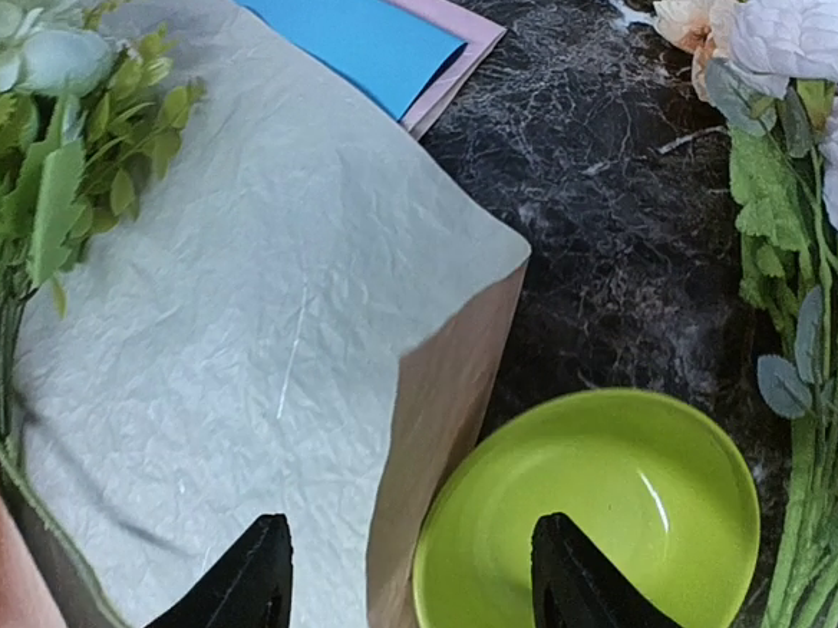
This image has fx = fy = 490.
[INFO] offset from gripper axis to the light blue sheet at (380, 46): 0.6 in left, then 3.9 in up
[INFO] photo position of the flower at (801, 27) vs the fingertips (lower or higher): higher
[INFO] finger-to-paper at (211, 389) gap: 5.1 in
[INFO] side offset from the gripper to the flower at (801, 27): 5.2 in right
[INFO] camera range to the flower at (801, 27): 4.4 in
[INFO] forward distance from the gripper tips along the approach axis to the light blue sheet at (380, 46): 6.8 in
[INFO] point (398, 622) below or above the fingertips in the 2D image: below
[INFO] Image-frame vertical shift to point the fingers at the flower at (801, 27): up
